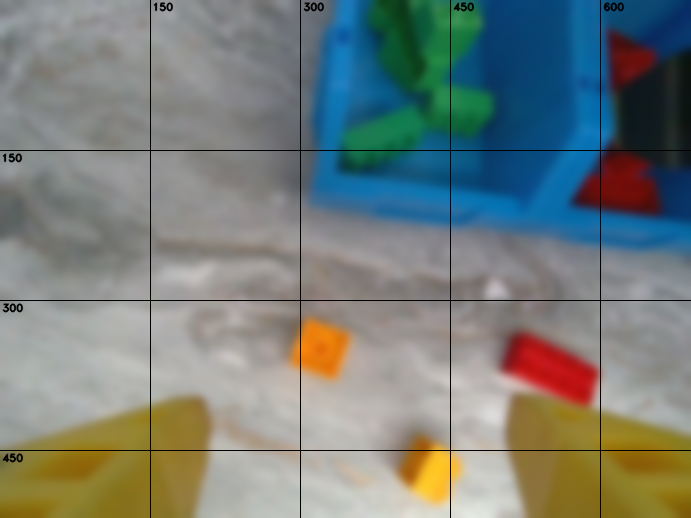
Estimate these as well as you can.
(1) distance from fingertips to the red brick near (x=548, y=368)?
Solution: 25.5 cm
